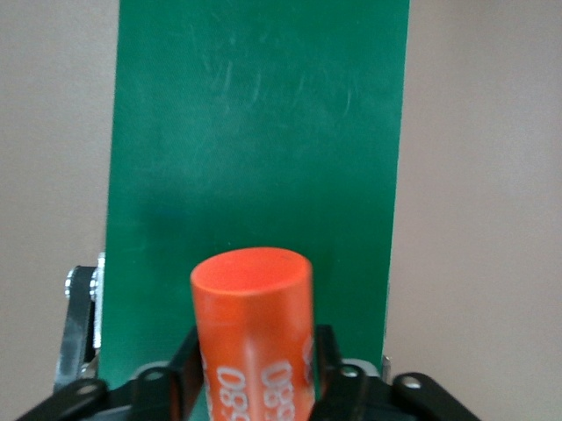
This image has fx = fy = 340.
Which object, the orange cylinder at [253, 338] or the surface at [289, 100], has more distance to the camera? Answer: the surface at [289, 100]
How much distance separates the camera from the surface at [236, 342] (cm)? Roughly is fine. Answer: about 12 centimetres
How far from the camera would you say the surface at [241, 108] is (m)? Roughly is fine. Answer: about 0.17 metres
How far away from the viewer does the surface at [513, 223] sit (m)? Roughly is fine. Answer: about 0.29 metres
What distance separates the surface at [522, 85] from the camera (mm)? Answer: about 291 millimetres
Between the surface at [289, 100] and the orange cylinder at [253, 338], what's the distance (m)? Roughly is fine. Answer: about 0.12 metres
